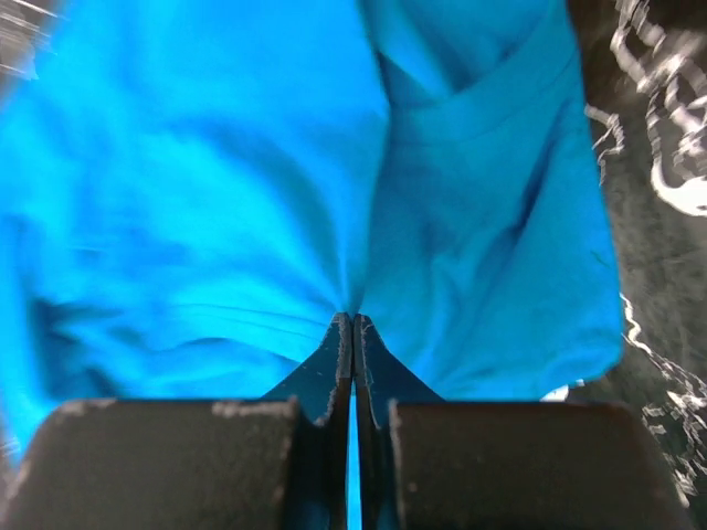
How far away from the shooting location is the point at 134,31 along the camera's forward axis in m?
0.21

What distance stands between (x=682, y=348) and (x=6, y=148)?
346 mm

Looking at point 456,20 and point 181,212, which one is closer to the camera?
point 456,20

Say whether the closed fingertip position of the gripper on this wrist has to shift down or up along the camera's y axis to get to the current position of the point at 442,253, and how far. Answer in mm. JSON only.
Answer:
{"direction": "up", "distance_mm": 27}

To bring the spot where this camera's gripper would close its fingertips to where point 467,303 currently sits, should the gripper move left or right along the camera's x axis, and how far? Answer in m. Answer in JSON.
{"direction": "right", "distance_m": 0.051}

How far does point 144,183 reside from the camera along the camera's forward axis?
227 mm

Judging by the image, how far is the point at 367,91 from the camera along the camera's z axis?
7.14 inches

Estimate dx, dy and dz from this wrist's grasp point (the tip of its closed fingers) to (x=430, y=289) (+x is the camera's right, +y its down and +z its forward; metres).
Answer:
(0.035, -0.010, 0.047)

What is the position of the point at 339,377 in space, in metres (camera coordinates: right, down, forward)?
(-0.004, 0.022, 0.090)

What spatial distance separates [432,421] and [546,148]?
0.550 ft

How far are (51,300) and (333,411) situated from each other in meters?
0.26

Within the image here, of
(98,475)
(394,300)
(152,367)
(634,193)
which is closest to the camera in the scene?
(98,475)

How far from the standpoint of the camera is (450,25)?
17.4 cm

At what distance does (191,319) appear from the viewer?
0.23m

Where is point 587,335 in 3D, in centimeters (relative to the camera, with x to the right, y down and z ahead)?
(9.4, 2.7, 17.6)

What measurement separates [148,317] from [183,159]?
0.303ft

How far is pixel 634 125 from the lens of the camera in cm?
16.1

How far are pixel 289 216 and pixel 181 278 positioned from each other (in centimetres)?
7.6

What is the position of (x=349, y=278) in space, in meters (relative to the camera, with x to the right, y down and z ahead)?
(-0.004, 0.004, 0.200)

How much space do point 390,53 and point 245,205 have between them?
9.4 centimetres

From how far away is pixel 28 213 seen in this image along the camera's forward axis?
0.800 ft

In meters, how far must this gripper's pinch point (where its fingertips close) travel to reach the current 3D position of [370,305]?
0.05

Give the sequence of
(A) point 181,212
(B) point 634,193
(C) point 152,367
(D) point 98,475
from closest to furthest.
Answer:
(D) point 98,475, (B) point 634,193, (A) point 181,212, (C) point 152,367

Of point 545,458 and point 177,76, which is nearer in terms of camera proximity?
point 545,458

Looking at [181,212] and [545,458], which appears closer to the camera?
[545,458]

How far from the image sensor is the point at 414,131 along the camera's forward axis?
185 mm

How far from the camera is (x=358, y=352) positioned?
0.11 metres
